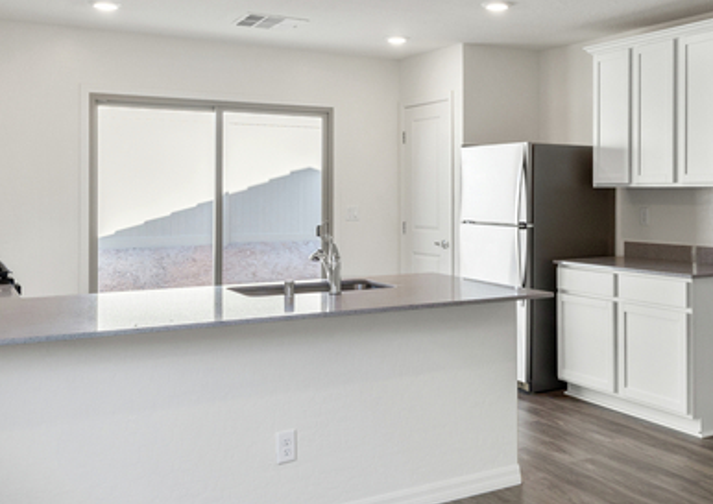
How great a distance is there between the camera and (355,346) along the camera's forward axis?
10.8 feet

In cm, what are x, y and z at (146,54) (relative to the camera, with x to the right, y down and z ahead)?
(-136, -131, 576)

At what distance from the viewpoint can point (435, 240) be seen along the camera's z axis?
6.30 meters

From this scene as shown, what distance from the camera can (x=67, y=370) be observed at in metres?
2.79

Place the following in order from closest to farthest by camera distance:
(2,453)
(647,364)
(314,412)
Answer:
(2,453)
(314,412)
(647,364)

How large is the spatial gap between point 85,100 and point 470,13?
249 cm

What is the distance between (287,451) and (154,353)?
2.04 feet

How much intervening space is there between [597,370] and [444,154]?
1.99 meters

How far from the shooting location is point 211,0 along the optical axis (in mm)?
4745

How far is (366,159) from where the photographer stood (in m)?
6.52

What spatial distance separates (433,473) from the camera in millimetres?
3481

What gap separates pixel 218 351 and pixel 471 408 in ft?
3.70

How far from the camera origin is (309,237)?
252 inches

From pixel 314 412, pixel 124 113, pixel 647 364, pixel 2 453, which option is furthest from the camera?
pixel 124 113

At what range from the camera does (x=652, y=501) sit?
11.3ft

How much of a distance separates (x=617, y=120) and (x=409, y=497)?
267 centimetres

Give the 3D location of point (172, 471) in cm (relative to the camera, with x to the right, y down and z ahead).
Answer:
(-60, 72, 298)

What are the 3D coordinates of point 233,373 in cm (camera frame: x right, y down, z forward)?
(-41, 41, 305)

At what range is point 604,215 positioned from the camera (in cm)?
553

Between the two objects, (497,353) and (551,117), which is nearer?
(497,353)

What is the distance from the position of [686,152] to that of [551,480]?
1.98m

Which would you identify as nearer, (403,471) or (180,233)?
(403,471)

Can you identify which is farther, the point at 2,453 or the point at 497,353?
the point at 497,353
